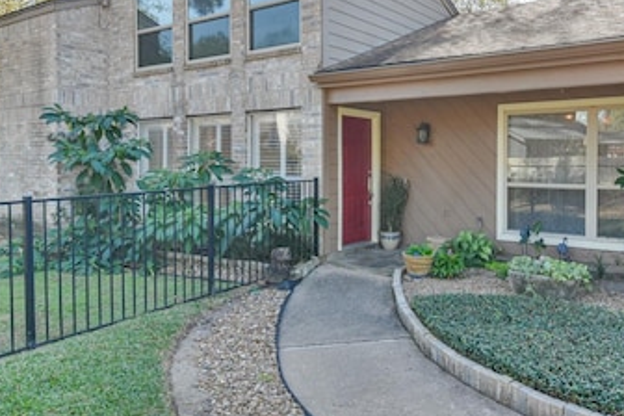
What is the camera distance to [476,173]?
24.3 ft

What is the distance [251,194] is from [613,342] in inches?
188

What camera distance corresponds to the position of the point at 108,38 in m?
10.4

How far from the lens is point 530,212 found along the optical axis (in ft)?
23.0

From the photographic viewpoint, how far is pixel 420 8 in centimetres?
941

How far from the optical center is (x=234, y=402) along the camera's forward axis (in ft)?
11.9

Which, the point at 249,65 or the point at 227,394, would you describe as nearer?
the point at 227,394

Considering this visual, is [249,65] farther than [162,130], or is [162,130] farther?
[162,130]

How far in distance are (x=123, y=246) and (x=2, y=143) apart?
17.8 feet

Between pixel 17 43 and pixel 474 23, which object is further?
pixel 17 43

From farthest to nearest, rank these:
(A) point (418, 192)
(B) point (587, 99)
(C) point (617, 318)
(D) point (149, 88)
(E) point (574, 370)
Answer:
(D) point (149, 88) → (A) point (418, 192) → (B) point (587, 99) → (C) point (617, 318) → (E) point (574, 370)

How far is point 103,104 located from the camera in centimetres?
1059

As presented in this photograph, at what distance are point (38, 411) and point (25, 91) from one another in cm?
887

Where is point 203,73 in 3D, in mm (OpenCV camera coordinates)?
(-1745, -2247, 8952)

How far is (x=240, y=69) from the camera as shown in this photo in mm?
8367

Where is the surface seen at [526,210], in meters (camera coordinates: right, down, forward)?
(2.96, 0.03, 7.03)

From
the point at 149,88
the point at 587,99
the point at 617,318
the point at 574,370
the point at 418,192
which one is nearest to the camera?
the point at 574,370

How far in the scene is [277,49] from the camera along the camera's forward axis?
7.87 meters

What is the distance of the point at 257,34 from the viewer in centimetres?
823

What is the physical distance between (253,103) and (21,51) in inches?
212

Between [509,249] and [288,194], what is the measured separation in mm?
3133

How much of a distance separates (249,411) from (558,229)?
5006 millimetres

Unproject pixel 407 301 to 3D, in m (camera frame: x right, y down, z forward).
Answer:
(0.96, 0.90, 5.20)
